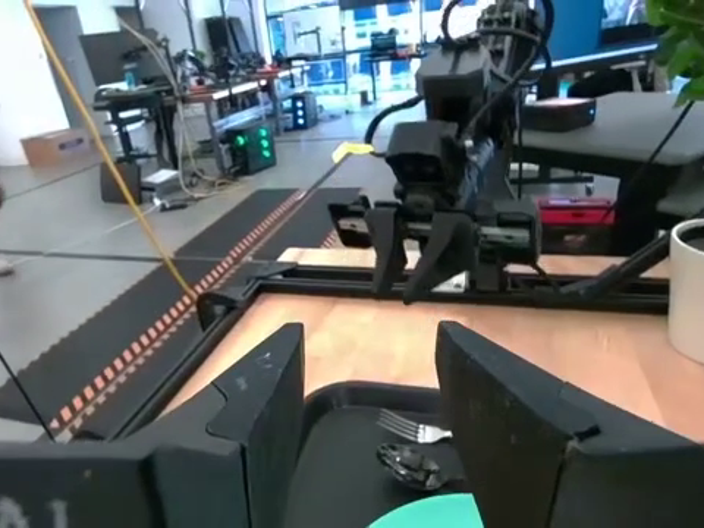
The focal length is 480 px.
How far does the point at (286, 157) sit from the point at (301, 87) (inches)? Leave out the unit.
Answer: 42.4
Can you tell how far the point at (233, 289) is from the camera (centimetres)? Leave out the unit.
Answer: 75.0
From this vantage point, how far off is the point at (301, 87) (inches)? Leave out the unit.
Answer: 214.7
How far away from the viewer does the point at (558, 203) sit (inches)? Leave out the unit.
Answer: 84.1
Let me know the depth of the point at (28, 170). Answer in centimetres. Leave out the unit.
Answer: 508.6
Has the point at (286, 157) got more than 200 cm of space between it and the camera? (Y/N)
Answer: Y
